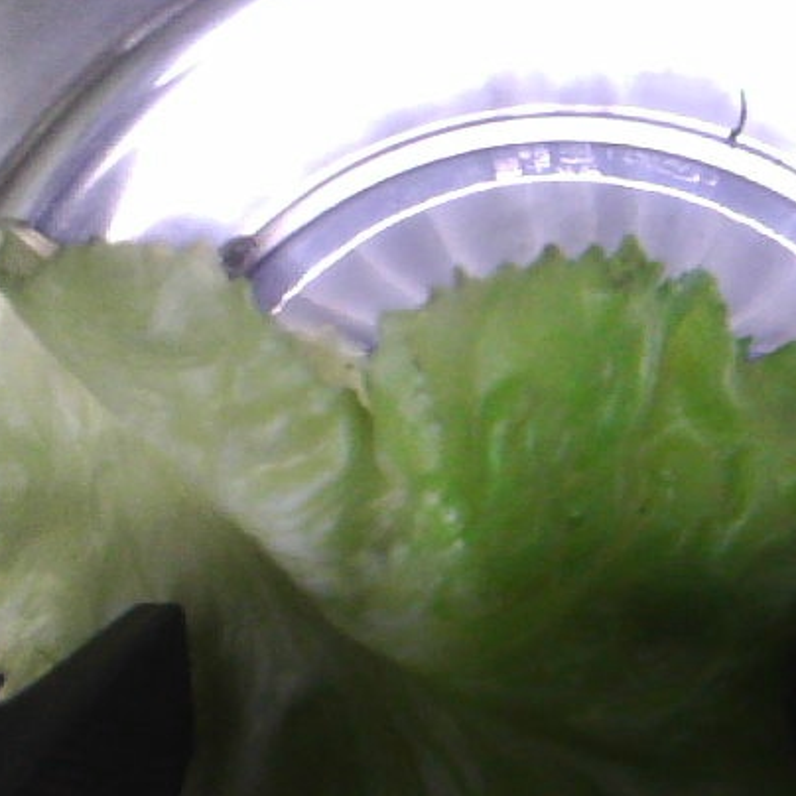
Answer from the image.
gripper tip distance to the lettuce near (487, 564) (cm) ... 2.6
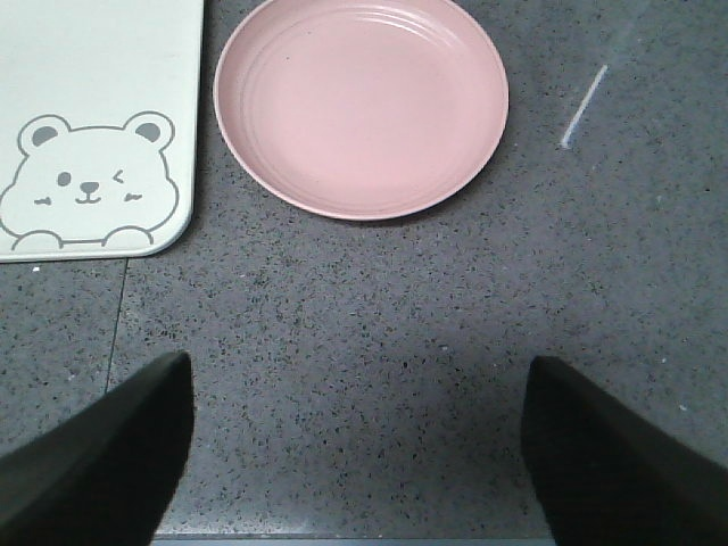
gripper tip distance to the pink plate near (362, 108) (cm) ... 31.1
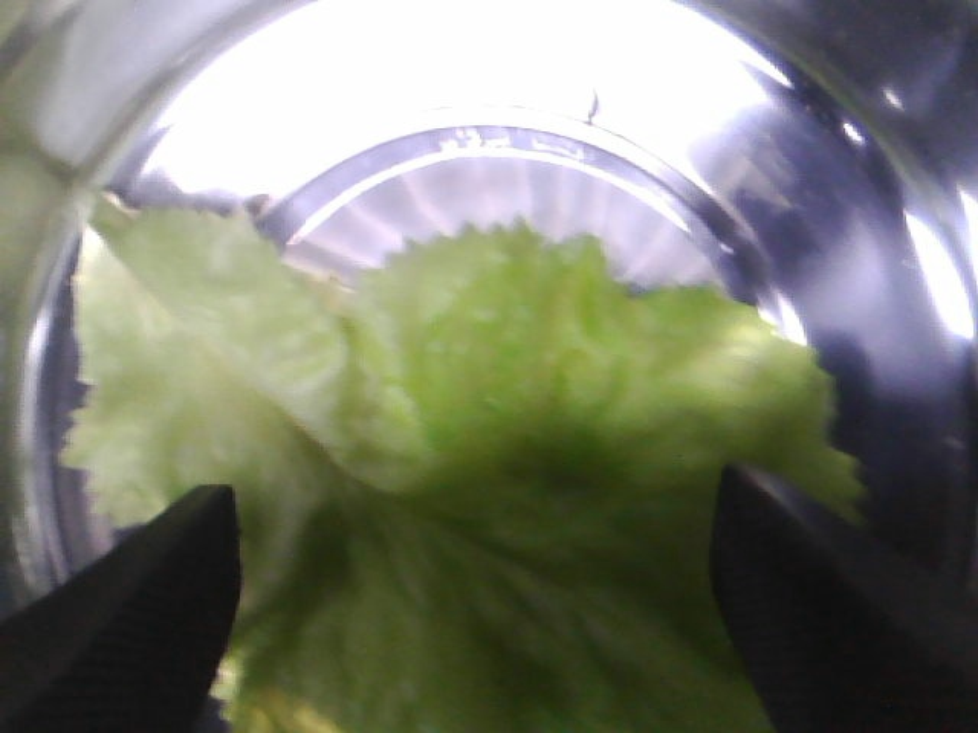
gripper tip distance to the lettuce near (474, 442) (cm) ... 1.3
